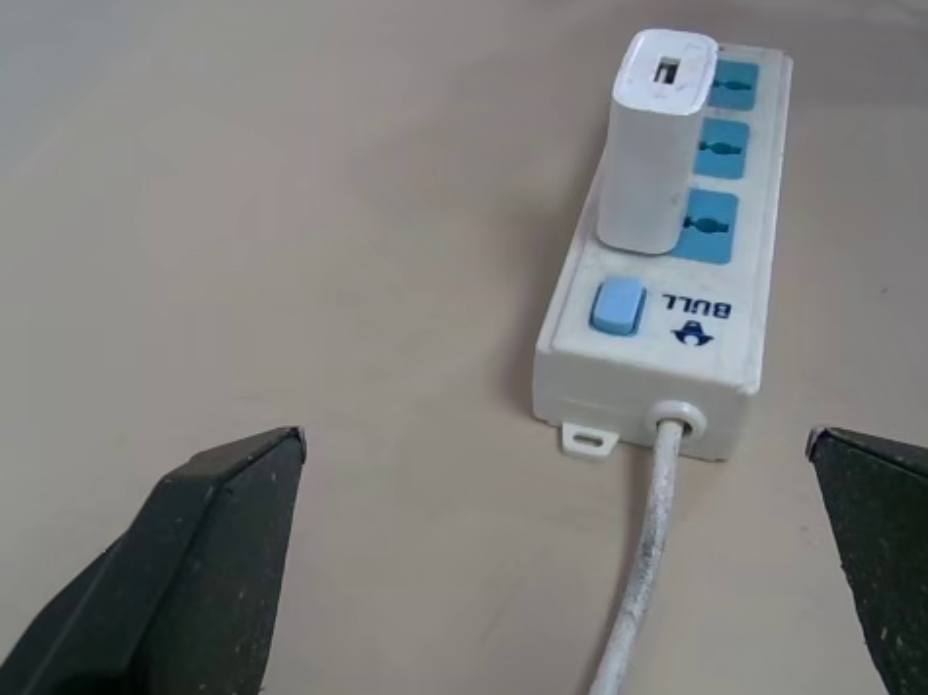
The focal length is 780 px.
1. What's the blue switch at [616, 305]'s width?
[1] 1.2 centimetres
[2] 2.5 centimetres
[1]
